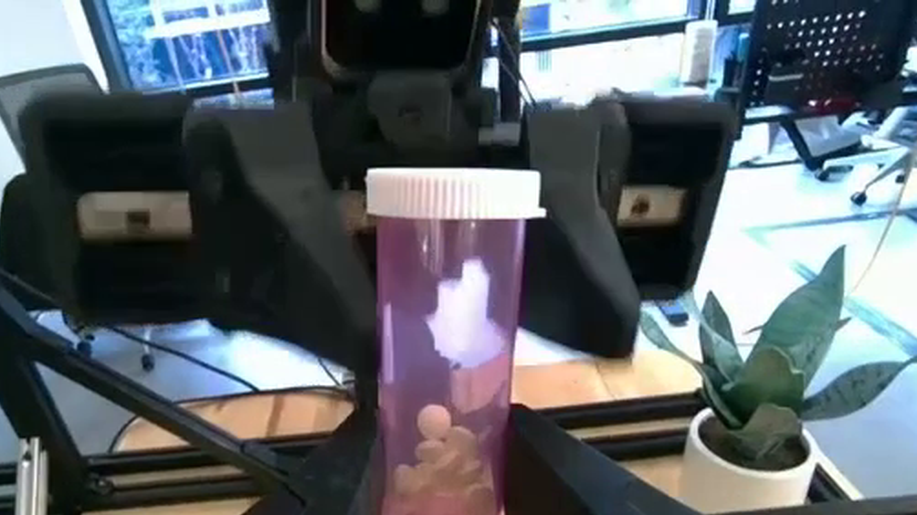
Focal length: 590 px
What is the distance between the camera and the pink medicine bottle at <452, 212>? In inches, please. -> 3.2 in.
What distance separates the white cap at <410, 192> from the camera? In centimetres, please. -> 8.2 cm.
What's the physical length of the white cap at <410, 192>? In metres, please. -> 0.025 m.
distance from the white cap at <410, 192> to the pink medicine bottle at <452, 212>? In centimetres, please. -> 0.6 cm.
